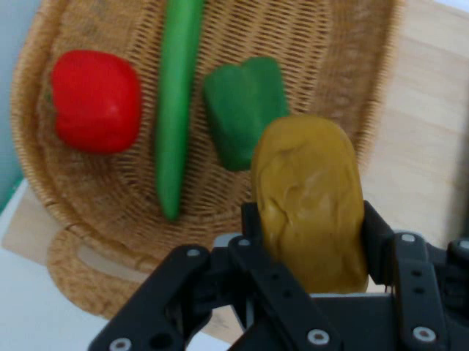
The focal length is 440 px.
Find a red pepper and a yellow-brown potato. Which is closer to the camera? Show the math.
Red pepper: pixel (95, 100), depth ≈ 32.6 cm
Yellow-brown potato: pixel (311, 208), depth ≈ 16.9 cm
Depths: 16.9 < 32.6
Closer to the camera: yellow-brown potato
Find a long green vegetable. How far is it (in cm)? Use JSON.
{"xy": [176, 102], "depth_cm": 36.5}
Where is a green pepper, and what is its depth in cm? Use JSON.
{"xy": [242, 110], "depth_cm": 32.4}
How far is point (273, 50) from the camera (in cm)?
40.2
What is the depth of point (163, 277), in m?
0.13
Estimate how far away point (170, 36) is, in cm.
37.4
